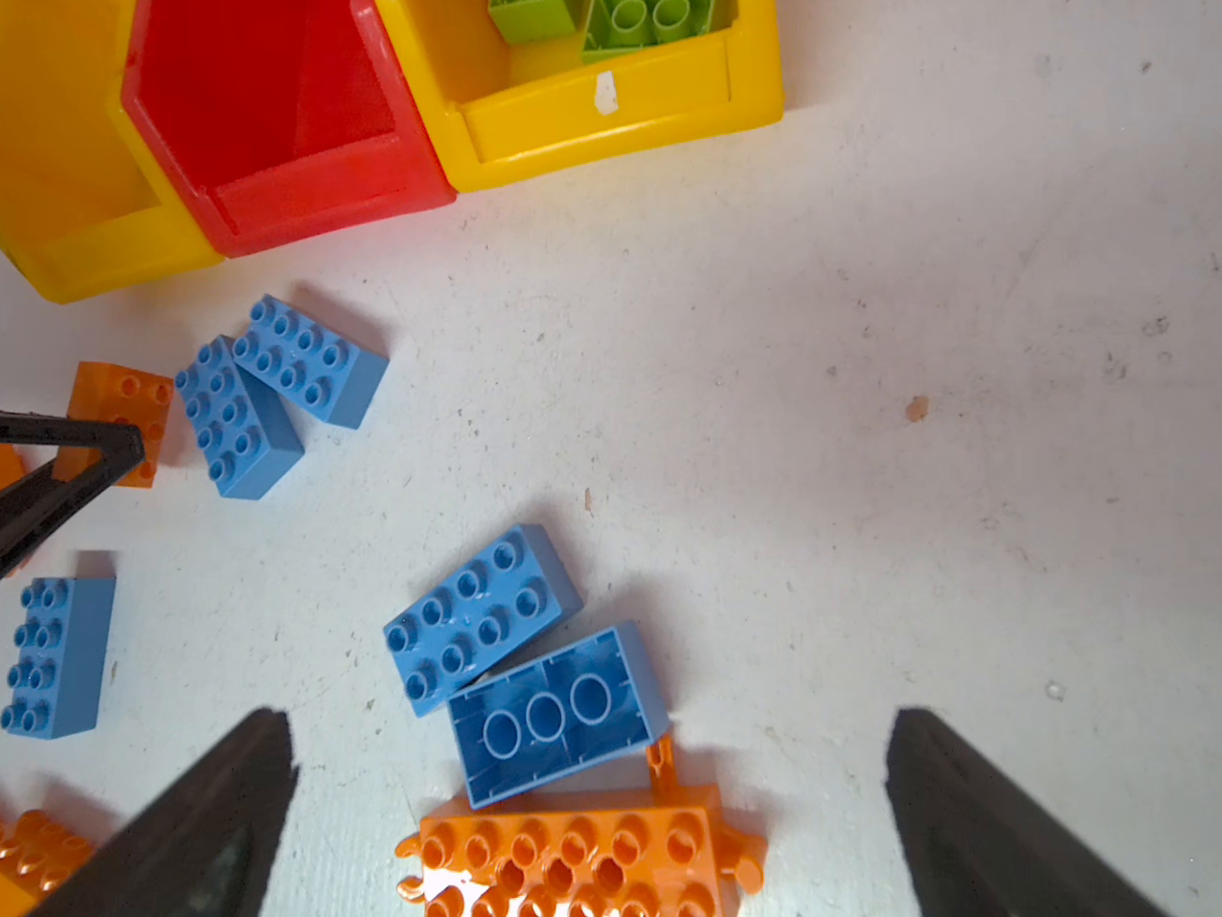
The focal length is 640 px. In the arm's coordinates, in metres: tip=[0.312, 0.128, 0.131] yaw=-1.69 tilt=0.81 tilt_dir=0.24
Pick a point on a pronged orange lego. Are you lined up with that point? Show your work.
Pronged orange lego: pixel (572, 876)
Where the gripper would land if lowered vertically: (729, 659)
Offset right in the picture ≈ -0.046 m
Offset up in the picture ≈ -0.056 m
Picture right, in the arm's axes = (cos(yaw), sin(yaw)) = (cos(-1.69), sin(-1.69)) = (-0.119, -0.993)
Picture up, in the arm's axes = (-sin(yaw), cos(yaw)) = (0.993, -0.119)
Move = offset right × picture right + offset up × picture up = -0.046 × (-0.119, -0.993) + (-0.056) × (0.993, -0.119) = (-0.050, 0.052) m
Target = tip + move = (0.312, 0.128) + (-0.050, 0.052) = (0.262, 0.180) m
Length of the move = √((-0.050)² + 0.052²) = 0.072 m
Lined up (within 0.02 m)? 0.072 ≥ 0.02, so no
